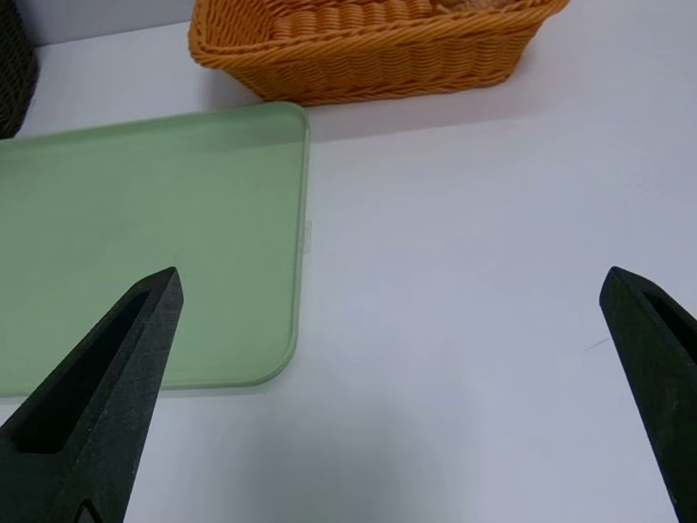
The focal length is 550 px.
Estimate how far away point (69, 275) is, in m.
0.453
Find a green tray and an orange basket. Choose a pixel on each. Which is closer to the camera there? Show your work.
Green tray: at (55, 215), depth: about 49.0 cm
Orange basket: at (316, 52), depth: about 40.6 cm
Compare the depths: 40.6 < 49.0
Closer to the camera: orange basket
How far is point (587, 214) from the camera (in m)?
0.394
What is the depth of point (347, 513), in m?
0.328
